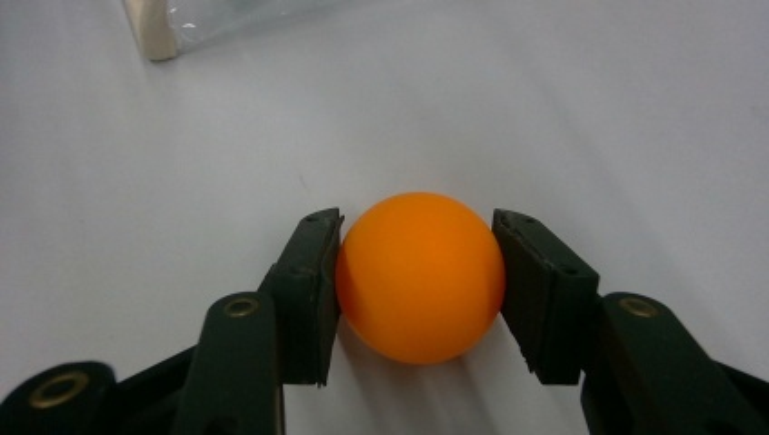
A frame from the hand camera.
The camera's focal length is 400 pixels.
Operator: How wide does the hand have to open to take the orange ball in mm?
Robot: 32 millimetres.
